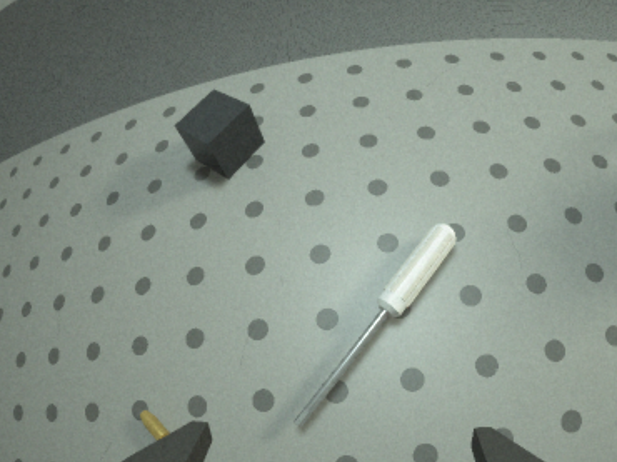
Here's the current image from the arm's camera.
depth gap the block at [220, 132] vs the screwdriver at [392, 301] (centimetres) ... 6
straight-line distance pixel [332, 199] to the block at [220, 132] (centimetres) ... 9
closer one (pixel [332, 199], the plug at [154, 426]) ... plug at [154, 426]
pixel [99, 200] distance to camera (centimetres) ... 34
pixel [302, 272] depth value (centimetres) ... 27
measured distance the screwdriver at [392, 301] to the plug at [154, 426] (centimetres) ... 17
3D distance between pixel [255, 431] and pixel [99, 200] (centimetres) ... 25
